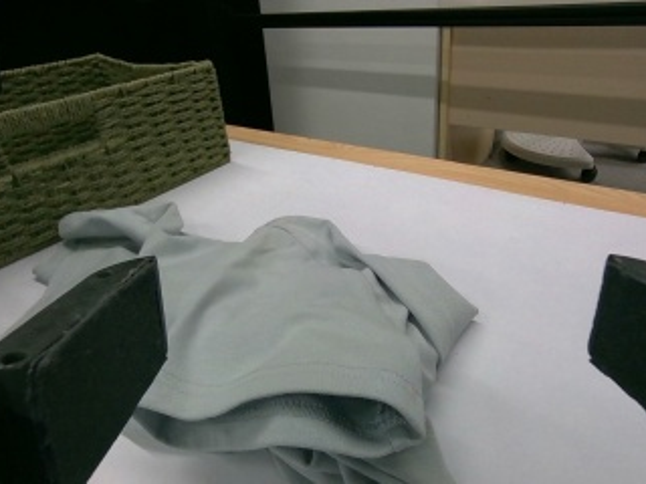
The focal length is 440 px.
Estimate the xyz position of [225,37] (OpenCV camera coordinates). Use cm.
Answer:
(-32.9, -69.2, 148.7)

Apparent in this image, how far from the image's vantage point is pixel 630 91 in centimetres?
116.3

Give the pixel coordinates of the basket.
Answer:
[61, 142]

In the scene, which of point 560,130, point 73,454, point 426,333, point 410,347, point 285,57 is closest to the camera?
point 73,454

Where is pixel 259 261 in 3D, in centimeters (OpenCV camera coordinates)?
(-3.9, 1.2, 27.6)

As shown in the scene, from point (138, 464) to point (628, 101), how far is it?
1.436 meters

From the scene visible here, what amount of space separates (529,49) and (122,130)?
4.050ft

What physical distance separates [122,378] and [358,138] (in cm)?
169.9

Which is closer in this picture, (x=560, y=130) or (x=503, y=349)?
(x=503, y=349)

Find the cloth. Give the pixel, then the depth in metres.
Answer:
(283,303), 0.222 metres

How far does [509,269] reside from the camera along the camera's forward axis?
312mm

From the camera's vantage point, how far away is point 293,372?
170 millimetres

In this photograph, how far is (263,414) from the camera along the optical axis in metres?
0.166

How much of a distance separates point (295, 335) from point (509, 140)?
1.934 m

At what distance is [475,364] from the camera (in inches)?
9.53

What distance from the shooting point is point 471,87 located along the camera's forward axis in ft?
4.652

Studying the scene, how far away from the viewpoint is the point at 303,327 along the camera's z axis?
0.199m

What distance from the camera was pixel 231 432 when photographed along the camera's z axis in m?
0.168

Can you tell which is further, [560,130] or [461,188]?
[560,130]
